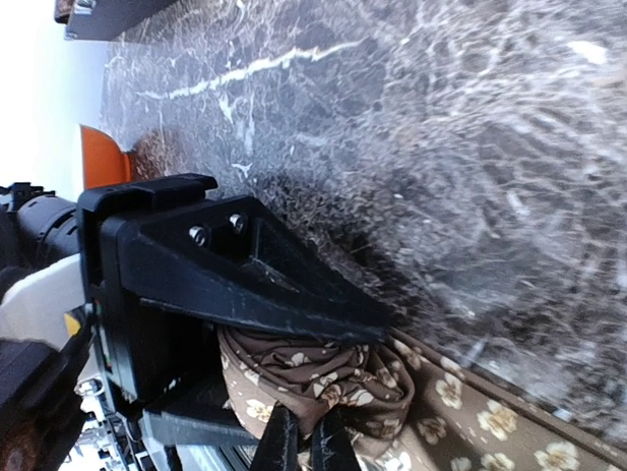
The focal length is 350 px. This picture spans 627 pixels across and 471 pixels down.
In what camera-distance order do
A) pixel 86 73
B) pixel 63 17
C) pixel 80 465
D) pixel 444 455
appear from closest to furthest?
pixel 444 455
pixel 63 17
pixel 86 73
pixel 80 465

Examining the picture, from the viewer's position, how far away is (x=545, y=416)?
69 millimetres

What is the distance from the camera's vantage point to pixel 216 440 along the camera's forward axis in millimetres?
106

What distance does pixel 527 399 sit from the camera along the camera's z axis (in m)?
0.07

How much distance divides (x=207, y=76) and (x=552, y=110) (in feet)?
0.57

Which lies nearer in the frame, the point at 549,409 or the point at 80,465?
the point at 549,409

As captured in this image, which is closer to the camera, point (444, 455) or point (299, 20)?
point (444, 455)

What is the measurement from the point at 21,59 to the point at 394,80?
0.64 metres

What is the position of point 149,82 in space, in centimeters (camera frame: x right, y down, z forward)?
(-14.2, -13.3, 26.0)

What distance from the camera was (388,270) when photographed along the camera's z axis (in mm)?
104

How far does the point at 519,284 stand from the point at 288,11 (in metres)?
0.13

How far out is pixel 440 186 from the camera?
8.8 cm

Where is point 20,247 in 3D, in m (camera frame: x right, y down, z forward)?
(-0.149, 0.006, 0.134)

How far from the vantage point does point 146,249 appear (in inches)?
3.43

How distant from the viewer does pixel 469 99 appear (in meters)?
0.08

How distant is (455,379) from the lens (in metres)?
0.09

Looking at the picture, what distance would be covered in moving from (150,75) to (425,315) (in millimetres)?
287

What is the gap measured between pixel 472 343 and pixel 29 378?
11.3cm

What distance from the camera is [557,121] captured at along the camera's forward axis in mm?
62

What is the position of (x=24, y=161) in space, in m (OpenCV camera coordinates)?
(-0.517, -0.135, 0.466)

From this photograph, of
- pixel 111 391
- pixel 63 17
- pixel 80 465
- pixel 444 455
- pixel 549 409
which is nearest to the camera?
pixel 549 409

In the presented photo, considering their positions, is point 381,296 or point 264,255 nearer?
point 381,296

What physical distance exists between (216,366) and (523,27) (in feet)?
0.52
